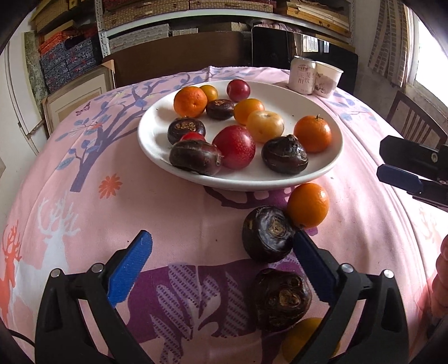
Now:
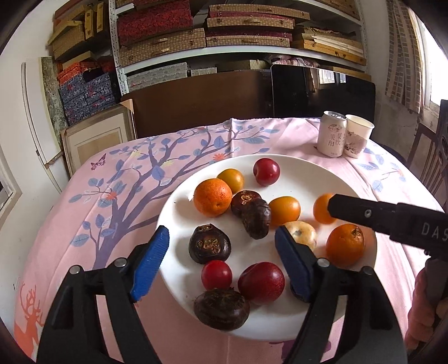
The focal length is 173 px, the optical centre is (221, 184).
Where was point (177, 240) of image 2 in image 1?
[157, 134]
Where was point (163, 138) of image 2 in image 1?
[145, 82]
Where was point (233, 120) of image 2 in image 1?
[211, 67]
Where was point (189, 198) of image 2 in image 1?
[170, 106]
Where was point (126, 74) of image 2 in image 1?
[108, 37]
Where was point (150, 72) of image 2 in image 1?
[133, 34]
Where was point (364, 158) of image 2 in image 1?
[334, 99]
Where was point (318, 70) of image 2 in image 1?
[301, 37]
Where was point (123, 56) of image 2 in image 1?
[106, 21]
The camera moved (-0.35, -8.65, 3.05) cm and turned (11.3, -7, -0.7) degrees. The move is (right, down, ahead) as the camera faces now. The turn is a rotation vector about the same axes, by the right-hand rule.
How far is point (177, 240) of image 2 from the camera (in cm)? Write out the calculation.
Same point in image 1: (157, 134)
Lens distortion: too large to triangulate
Depth by eye ≈ 18.3 cm
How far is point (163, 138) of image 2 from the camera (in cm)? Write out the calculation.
Same point in image 1: (145, 82)
Lens distortion: too large to triangulate
Depth by eye ≈ 44.0 cm
